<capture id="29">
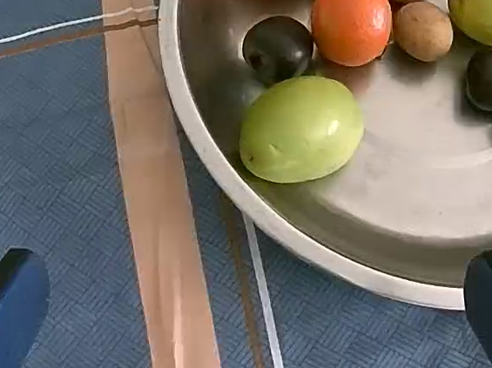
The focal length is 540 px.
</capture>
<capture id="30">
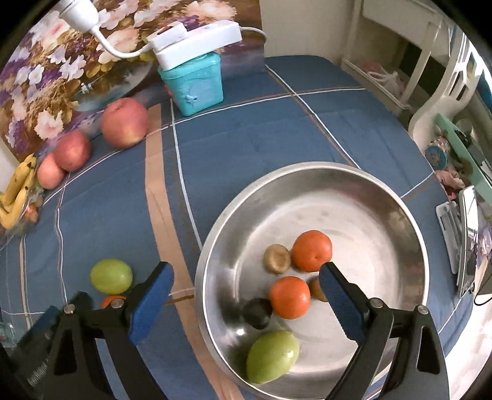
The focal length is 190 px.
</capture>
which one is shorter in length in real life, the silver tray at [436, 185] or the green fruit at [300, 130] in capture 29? the green fruit
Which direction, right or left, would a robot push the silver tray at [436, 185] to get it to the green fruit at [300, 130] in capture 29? left
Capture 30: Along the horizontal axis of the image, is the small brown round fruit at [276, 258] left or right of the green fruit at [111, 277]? right
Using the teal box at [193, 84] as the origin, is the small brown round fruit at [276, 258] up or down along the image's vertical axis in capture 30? down
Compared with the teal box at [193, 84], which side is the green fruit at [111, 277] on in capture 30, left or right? left
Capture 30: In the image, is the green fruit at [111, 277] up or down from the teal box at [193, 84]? down
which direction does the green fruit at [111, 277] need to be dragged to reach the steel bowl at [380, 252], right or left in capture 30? right
